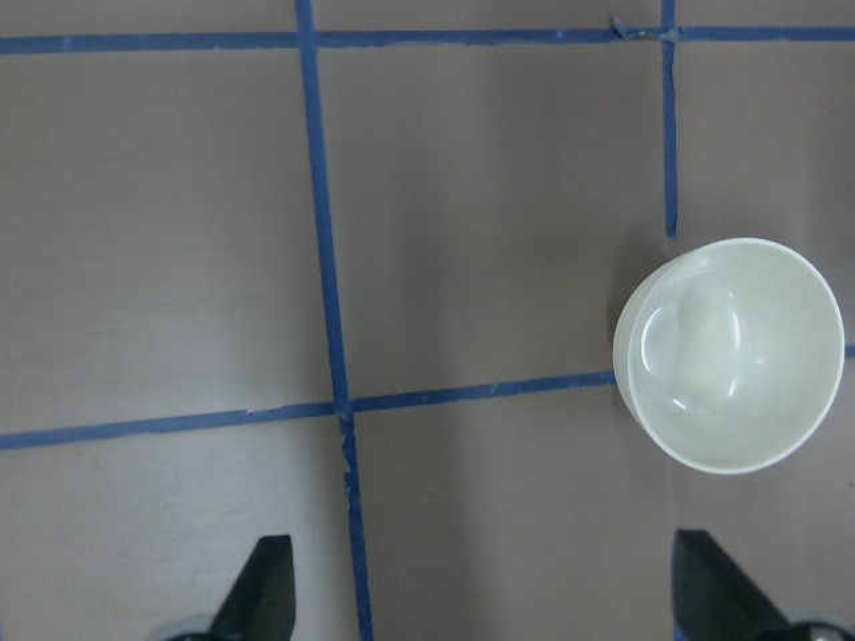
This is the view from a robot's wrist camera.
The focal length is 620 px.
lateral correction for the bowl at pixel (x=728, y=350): Right
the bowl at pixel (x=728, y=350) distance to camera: 18 in
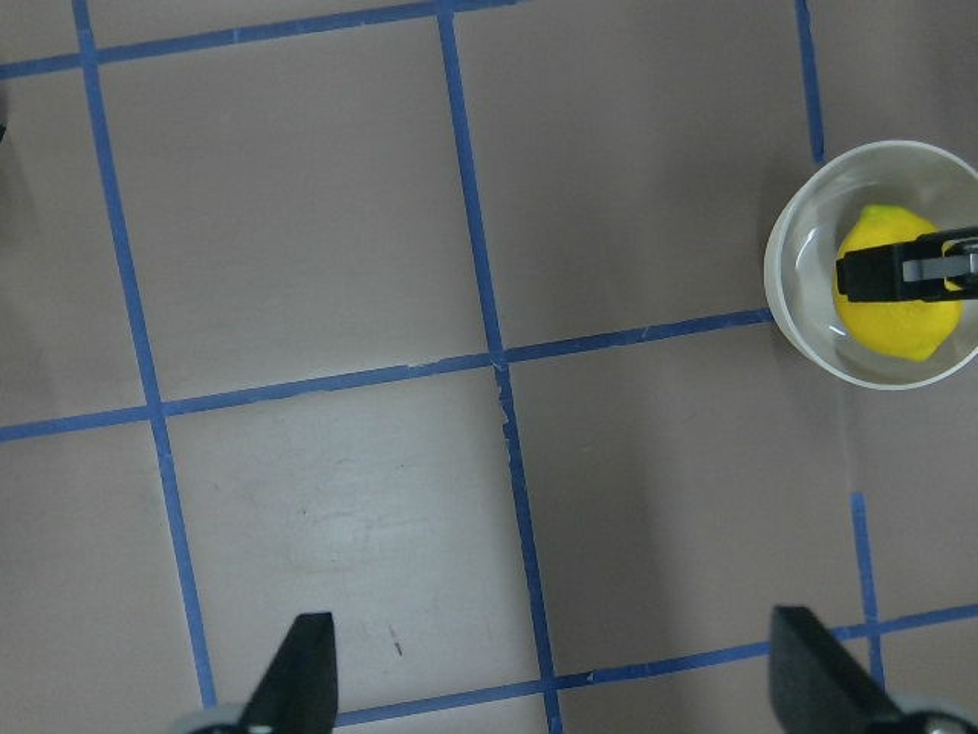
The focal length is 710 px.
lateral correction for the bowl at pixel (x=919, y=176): Right
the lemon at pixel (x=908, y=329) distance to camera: 17 in
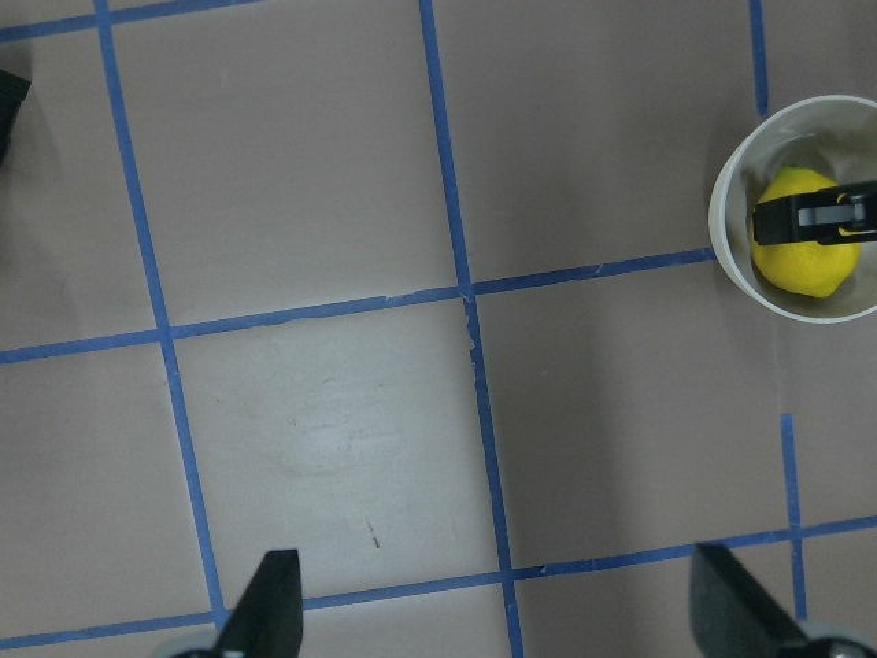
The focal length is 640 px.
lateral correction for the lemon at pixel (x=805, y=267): Right
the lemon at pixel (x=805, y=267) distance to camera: 17 in
